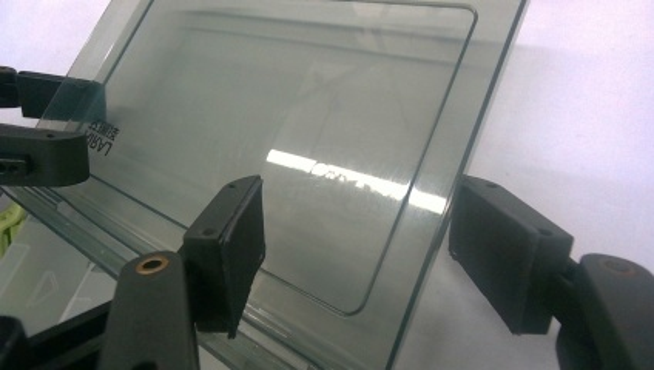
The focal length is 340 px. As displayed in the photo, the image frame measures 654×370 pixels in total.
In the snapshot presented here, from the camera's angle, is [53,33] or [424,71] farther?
[53,33]

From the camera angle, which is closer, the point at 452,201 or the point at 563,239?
the point at 563,239

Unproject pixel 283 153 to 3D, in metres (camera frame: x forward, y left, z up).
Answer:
(0.136, 0.018, 0.013)

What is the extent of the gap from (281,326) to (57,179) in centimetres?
10.9

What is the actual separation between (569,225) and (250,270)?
0.10 m

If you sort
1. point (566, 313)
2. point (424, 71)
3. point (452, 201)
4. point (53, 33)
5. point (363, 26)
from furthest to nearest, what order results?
point (53, 33) > point (363, 26) > point (424, 71) > point (452, 201) > point (566, 313)

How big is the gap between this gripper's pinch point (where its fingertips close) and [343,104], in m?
0.04

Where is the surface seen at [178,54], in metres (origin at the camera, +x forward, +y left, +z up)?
(0.189, 0.084, 0.073)

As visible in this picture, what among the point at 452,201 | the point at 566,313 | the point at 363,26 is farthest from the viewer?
the point at 363,26

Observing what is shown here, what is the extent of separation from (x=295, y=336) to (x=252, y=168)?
0.231 feet

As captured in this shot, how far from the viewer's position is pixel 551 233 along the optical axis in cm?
6.2

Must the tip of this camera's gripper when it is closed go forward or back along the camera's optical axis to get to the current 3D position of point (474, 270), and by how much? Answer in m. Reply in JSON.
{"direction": "back", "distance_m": 0.029}

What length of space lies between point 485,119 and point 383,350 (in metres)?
0.08

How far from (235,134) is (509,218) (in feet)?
0.40

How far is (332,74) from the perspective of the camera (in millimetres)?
139

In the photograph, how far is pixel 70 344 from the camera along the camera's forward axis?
0.184 ft

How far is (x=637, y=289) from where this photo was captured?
2.08 inches

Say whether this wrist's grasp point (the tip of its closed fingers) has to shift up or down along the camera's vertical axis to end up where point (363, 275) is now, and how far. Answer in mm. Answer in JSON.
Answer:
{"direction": "down", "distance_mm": 21}

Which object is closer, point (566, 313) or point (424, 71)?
point (566, 313)

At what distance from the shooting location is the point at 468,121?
106 mm

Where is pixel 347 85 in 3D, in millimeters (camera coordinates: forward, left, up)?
(133, -8, 39)

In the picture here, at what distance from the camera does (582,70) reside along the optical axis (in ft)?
0.39

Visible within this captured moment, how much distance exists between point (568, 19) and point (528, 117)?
44 millimetres

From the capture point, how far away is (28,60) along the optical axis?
0.889ft

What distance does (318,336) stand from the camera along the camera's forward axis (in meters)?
0.10

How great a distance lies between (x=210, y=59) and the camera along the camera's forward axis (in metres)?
0.18

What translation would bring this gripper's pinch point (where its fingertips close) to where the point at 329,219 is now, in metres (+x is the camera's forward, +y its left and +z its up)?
(0.001, 0.008, -0.005)
